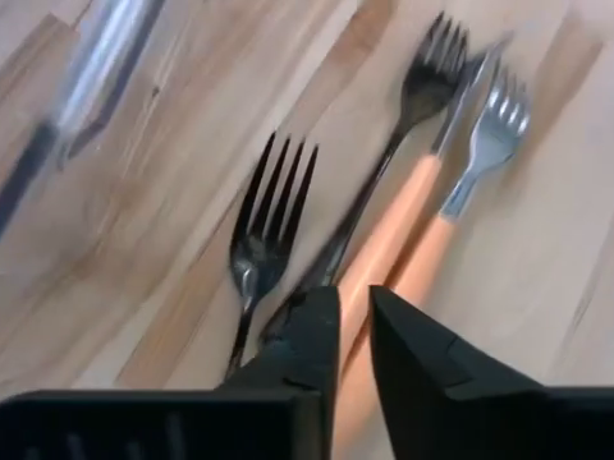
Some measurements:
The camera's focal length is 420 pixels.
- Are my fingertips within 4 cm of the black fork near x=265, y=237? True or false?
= false
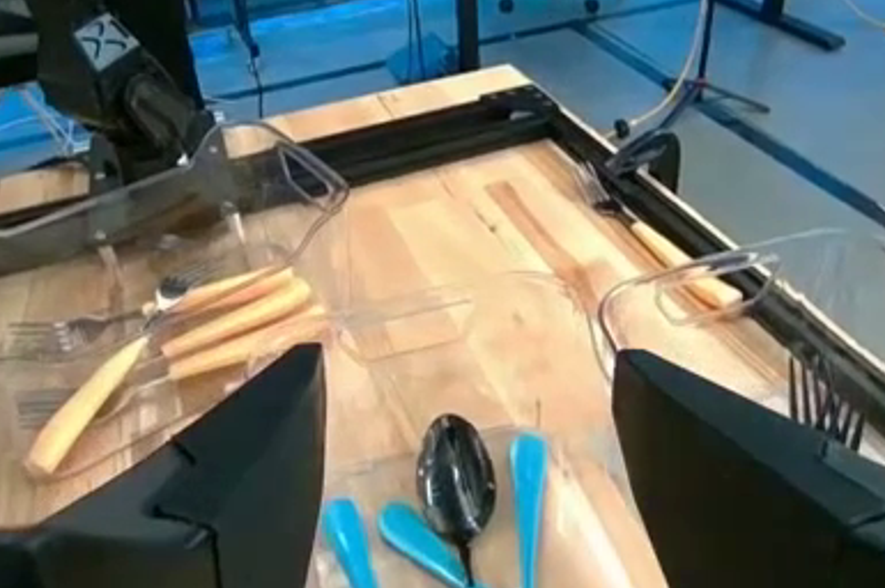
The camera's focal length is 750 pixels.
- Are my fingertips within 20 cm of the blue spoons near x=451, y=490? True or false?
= false
